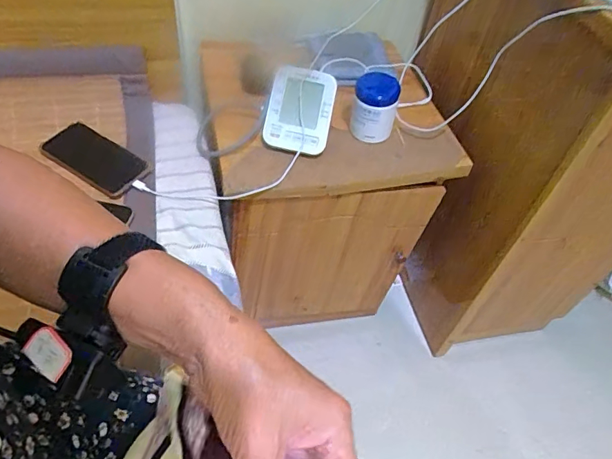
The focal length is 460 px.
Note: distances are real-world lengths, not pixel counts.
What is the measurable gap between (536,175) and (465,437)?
23.55 inches

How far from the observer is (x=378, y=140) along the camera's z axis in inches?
30.31

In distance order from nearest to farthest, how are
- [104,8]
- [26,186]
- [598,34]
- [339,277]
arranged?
[26,186] → [598,34] → [104,8] → [339,277]

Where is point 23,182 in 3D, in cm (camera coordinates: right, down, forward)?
(-18.9, -3.1, 30.7)

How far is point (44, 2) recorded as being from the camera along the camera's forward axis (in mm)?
655

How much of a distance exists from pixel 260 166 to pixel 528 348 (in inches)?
33.08

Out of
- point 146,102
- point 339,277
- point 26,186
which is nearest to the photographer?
point 26,186

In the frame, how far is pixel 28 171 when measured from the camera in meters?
0.316

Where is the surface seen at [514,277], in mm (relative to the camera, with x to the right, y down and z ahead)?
(403, 93, 887)

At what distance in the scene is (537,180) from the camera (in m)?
0.737

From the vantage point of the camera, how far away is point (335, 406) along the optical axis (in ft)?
0.845

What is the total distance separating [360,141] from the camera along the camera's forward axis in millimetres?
773

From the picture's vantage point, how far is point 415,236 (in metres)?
0.879

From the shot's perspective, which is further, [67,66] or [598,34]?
[67,66]

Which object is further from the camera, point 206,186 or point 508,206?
point 508,206

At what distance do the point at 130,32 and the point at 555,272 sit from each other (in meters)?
0.854

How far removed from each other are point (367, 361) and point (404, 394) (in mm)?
109

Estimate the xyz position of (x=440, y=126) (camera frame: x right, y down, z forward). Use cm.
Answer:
(21.7, -16.6, 74.3)

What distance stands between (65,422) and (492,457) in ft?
3.008

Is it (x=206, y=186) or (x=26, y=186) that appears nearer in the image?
(x=26, y=186)

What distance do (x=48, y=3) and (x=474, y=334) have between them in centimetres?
102.9

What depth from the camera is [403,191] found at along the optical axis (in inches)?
30.02

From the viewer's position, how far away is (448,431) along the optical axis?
1.010 m
